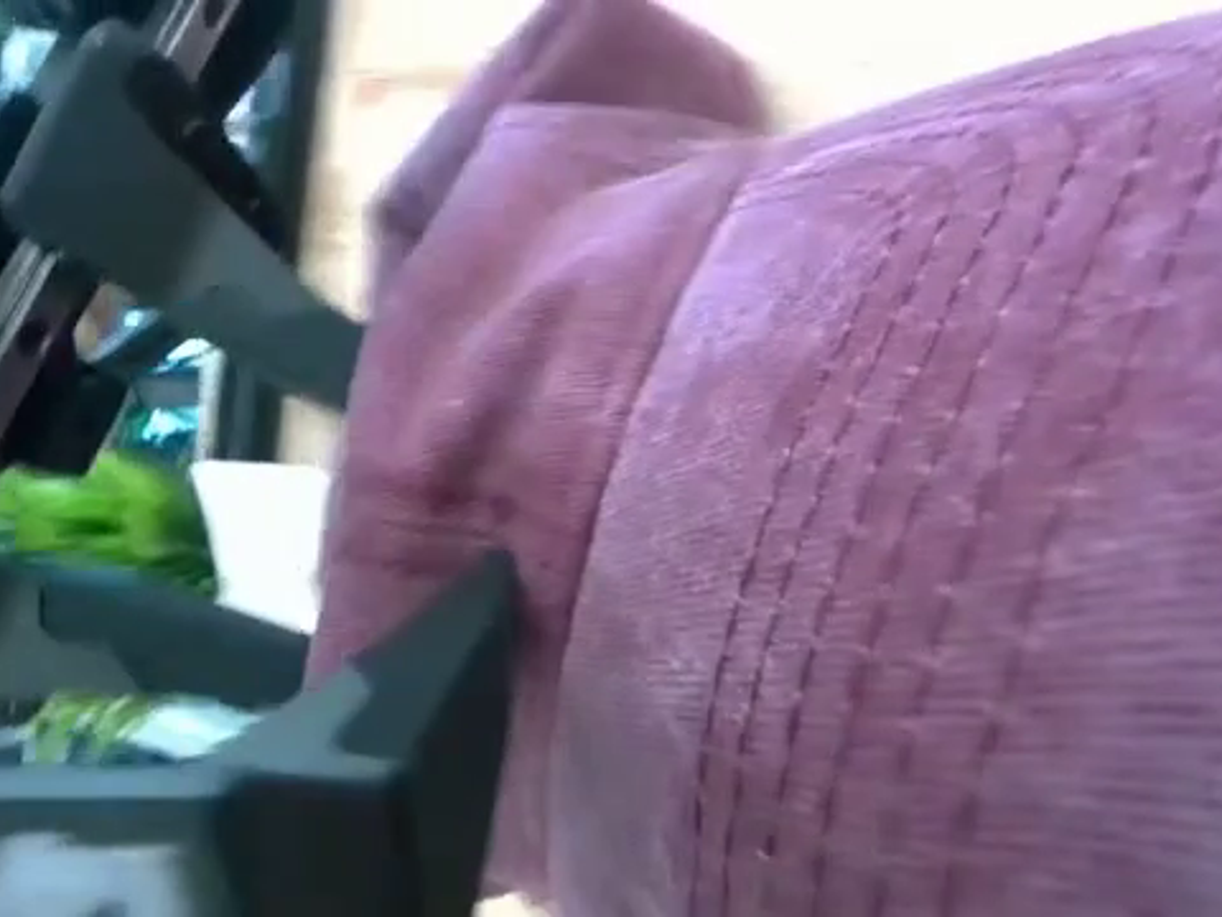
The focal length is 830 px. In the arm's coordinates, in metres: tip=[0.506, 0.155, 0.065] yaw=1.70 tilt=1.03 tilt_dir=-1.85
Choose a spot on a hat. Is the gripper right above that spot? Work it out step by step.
Hat: pixel (994, 459)
Going straight down, the gripper lands at: (663, 601)
Offset right in the image ≈ 0.047 m
Offset up in the image ≈ 0.019 m
Image right, in the arm's axes = (cos(yaw), sin(yaw)) = (cos(1.70), sin(1.70)) = (-0.129, 0.992)
Image up, in the arm's axes = (-sin(yaw), cos(yaw)) = (-0.992, -0.129)
Move = offset right × image right + offset up × image up = 0.047 × (-0.129, 0.992) + 0.019 × (-0.992, -0.129) = (-0.025, 0.044) m
New position = tip + move = (0.506, 0.155) + (-0.025, 0.044) = (0.481, 0.199) m
Length of the move = √((-0.025)² + 0.044²) = 0.051 m
Lined up (within 0.02 m)? 0.051 ≥ 0.02, so no
